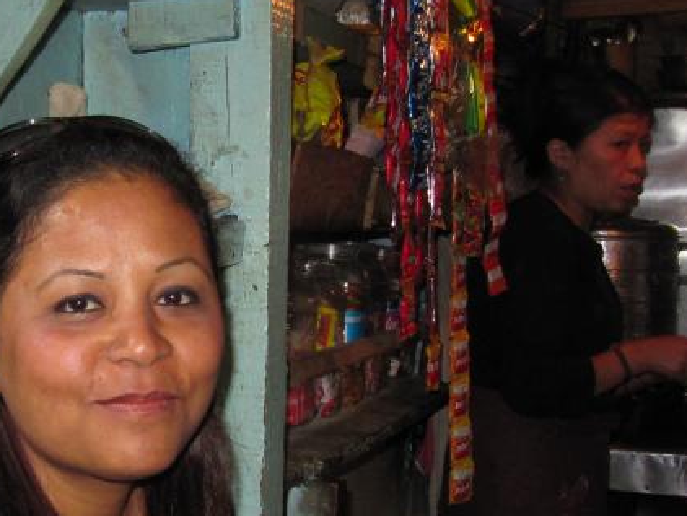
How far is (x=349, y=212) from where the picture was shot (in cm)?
346

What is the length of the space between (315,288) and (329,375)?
0.94ft

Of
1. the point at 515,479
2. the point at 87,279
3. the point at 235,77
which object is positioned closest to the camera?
the point at 87,279

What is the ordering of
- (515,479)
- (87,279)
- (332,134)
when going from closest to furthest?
1. (87,279)
2. (332,134)
3. (515,479)

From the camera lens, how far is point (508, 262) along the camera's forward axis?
160 inches

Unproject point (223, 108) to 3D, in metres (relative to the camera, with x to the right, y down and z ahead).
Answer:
(-0.31, -0.39, 2.68)

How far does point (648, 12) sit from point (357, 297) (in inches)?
188

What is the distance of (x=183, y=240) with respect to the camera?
5.78 feet

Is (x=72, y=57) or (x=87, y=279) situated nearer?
(x=87, y=279)

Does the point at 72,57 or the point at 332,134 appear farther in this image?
the point at 332,134

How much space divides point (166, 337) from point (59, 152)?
14.5 inches

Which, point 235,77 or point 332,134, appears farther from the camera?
point 332,134

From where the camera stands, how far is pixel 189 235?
179cm

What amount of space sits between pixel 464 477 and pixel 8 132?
2624 millimetres

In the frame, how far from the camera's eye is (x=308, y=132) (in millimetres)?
3204

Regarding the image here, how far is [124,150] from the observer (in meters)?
1.79

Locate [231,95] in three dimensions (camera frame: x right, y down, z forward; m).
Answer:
(-0.29, -0.42, 2.67)

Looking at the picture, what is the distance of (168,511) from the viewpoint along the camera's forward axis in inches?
76.7

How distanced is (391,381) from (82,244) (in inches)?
104

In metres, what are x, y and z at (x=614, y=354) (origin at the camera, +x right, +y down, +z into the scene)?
(0.98, 0.36, 4.08)

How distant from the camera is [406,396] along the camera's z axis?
13.2 feet

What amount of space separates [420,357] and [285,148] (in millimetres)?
1931

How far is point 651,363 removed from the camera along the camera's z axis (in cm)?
411
